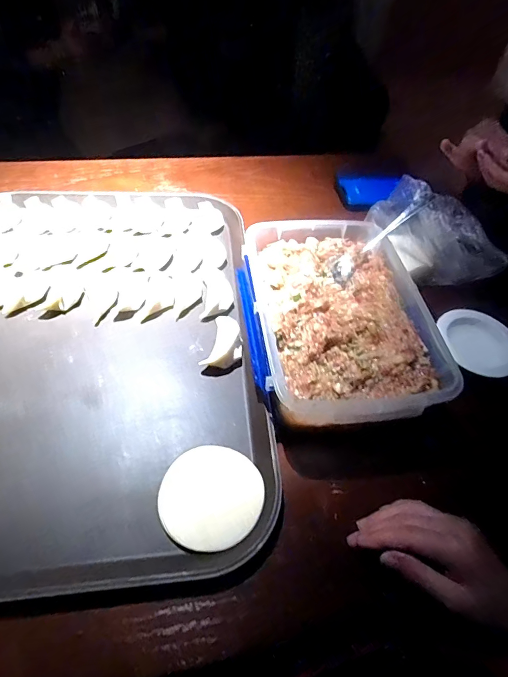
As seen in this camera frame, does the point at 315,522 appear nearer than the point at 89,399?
Yes

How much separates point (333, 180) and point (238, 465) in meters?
0.525

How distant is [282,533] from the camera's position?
0.341 m

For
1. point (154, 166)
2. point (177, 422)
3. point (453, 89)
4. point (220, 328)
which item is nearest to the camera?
point (177, 422)

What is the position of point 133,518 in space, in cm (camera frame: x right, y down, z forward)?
(-10.2, 15.2, 33.2)

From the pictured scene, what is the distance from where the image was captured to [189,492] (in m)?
0.347

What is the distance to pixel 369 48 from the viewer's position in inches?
22.71

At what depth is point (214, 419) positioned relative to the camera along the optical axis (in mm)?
393

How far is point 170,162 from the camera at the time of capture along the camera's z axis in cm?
67.5

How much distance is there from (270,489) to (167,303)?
24.3 cm

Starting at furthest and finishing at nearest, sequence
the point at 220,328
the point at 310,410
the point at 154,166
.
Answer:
the point at 154,166 > the point at 220,328 > the point at 310,410

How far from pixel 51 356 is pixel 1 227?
0.218 metres

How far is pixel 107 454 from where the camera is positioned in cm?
36.5

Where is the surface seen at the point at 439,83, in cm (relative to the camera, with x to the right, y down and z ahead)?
(24.7, -34.0, 52.6)

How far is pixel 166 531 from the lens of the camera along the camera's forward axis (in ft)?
1.069

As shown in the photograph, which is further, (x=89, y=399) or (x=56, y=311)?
(x=56, y=311)

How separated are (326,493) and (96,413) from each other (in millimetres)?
232

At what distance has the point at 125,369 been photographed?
0.417 metres

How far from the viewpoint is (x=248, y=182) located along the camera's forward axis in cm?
66.4

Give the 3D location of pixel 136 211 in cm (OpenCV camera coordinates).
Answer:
(-16.8, -18.2, 56.4)

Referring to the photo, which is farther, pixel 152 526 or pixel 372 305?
pixel 372 305

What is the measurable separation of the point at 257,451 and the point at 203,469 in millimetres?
51

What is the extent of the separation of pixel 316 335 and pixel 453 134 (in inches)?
14.84
